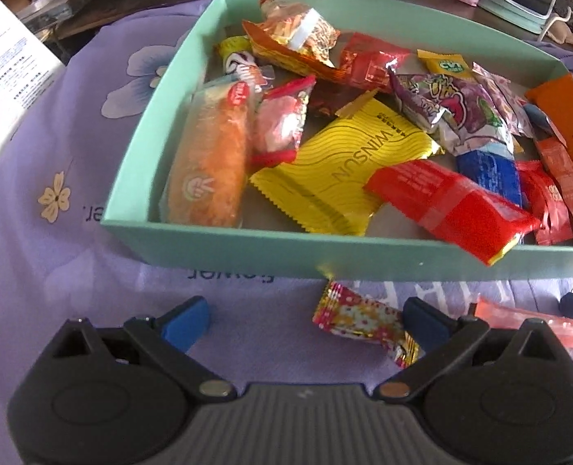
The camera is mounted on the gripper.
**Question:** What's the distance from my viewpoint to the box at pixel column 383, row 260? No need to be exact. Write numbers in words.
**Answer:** thirteen centimetres

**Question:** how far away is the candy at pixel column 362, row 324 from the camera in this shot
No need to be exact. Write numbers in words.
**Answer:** fourteen centimetres

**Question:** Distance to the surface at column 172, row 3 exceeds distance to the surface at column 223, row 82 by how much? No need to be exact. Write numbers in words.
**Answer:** eleven centimetres

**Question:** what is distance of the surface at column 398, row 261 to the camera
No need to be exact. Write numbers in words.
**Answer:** thirteen centimetres

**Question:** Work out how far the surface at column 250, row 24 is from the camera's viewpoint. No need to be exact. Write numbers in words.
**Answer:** eighteen centimetres

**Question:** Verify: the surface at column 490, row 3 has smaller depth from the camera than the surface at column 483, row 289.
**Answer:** no

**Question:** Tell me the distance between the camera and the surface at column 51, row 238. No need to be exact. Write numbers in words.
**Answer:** seventeen centimetres

